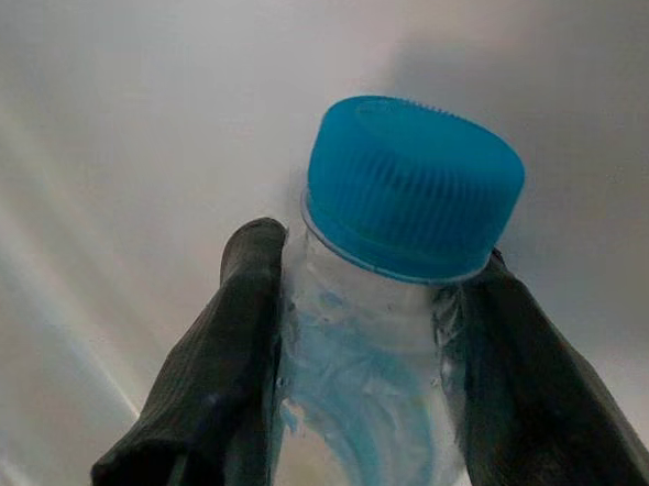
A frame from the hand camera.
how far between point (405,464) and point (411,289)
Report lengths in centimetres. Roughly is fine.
3 cm

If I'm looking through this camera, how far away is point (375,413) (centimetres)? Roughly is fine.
8 cm

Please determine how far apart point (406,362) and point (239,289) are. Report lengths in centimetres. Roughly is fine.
3 cm

